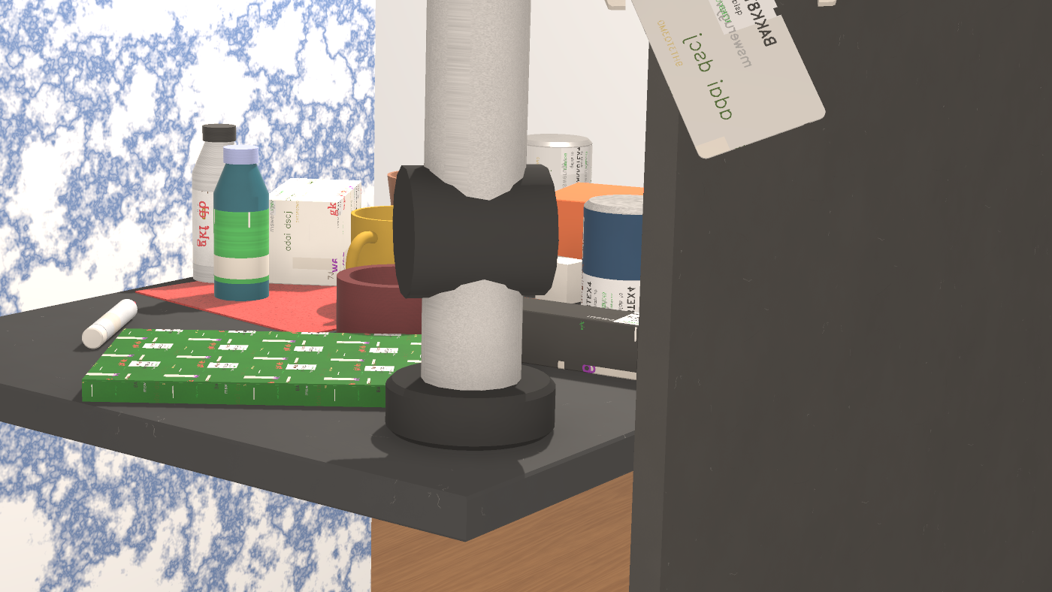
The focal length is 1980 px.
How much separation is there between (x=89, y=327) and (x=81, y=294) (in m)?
0.609

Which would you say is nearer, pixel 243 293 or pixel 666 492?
pixel 666 492

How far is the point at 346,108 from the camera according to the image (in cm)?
242.6

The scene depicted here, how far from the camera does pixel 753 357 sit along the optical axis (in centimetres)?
114.8

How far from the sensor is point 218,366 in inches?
55.65

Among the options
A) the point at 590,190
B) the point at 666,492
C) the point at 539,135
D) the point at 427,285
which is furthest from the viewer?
the point at 539,135

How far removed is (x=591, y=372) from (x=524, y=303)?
0.083 meters

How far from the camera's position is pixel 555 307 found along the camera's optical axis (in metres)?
1.514

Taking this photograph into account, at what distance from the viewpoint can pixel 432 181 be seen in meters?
1.263

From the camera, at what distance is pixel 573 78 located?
4.342 m

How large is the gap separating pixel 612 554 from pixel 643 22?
3.040 m

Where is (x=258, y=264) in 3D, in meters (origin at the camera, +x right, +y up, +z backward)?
(-0.230, 0.027, -1.698)

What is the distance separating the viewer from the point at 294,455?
1.256m

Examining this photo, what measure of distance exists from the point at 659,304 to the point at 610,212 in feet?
1.646

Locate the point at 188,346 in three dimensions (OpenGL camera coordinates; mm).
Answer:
(-251, -38, -1470)

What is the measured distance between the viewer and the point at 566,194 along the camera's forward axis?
5.866 ft

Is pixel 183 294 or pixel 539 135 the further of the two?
pixel 539 135
